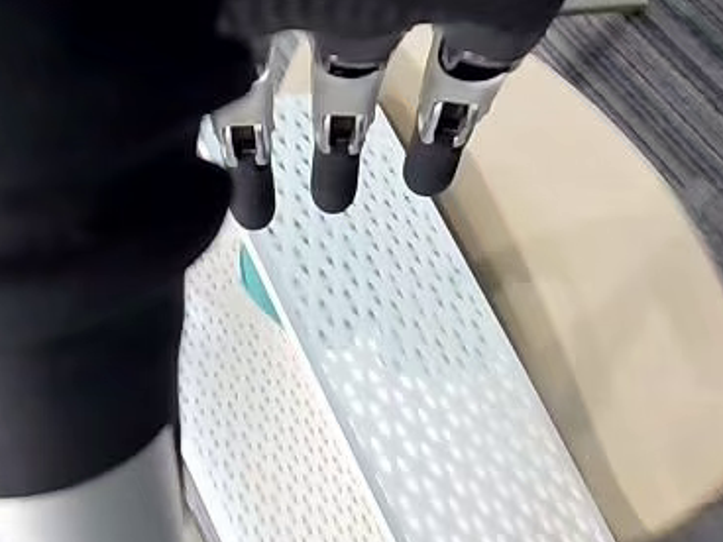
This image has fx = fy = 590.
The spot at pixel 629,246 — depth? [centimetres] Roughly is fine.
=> Its depth is about 28 centimeters.
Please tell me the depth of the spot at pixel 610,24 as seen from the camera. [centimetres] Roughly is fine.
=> The depth is 68 centimeters.
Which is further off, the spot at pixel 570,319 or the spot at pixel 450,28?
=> My answer is the spot at pixel 570,319.
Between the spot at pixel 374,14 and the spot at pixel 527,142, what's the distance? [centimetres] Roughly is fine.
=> About 25 centimeters, straight-line.
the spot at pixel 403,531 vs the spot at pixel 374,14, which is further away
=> That's the spot at pixel 403,531.
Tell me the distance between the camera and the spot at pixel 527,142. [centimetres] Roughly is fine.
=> Roughly 31 centimeters.
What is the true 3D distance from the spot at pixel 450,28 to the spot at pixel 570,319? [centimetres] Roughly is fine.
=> It comes to 26 centimeters.
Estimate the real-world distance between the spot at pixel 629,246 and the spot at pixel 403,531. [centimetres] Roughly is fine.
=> It's about 17 centimeters.
